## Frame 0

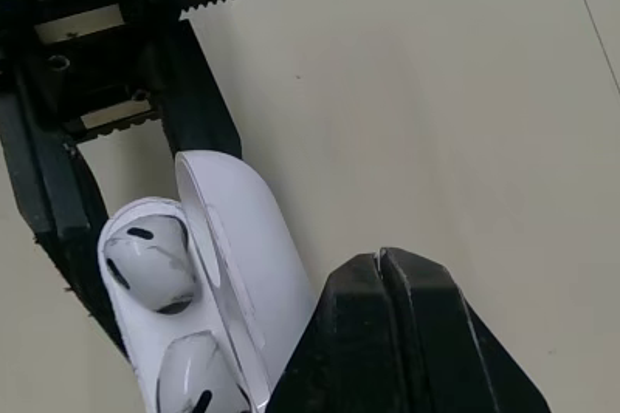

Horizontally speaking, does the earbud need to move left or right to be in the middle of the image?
right

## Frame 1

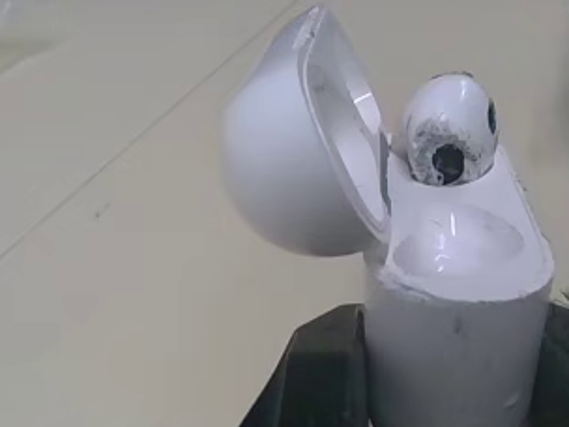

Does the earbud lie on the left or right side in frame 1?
right

